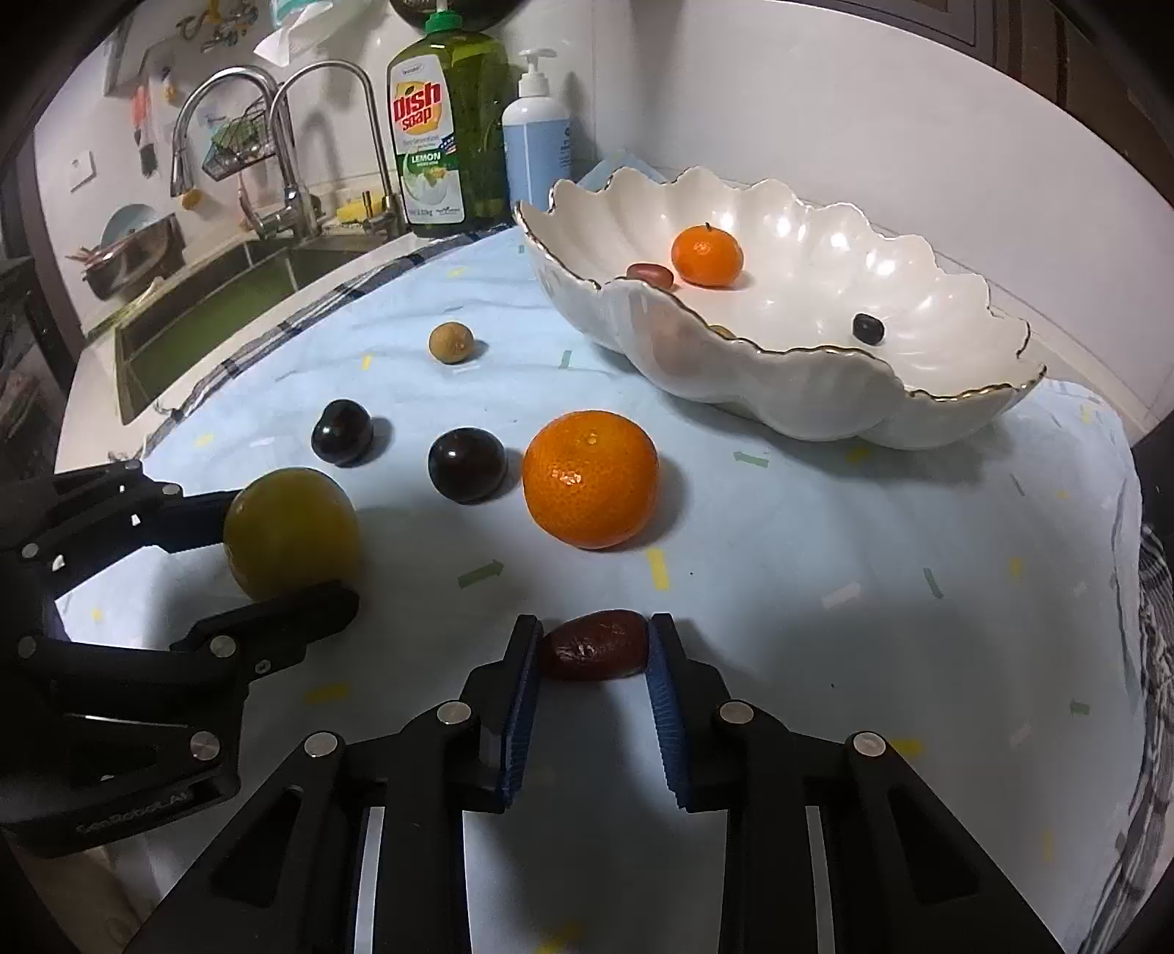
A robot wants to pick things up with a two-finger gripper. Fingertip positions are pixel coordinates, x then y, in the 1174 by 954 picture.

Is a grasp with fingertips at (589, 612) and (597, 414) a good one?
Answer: Yes

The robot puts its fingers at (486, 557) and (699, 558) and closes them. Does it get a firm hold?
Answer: No

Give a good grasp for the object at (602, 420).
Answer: [[494, 500], [686, 494]]

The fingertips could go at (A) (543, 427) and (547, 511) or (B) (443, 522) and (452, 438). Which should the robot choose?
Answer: B

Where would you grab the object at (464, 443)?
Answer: [[415, 510], [512, 432]]

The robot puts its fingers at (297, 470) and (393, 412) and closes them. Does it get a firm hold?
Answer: Yes

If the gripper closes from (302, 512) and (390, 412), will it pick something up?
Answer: No

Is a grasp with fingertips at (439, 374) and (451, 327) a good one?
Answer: Yes

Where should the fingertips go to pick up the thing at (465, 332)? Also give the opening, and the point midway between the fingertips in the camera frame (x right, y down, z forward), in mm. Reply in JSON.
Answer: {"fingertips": [[427, 337], [480, 360]], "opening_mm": 46, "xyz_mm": [-74, -81, 217]}

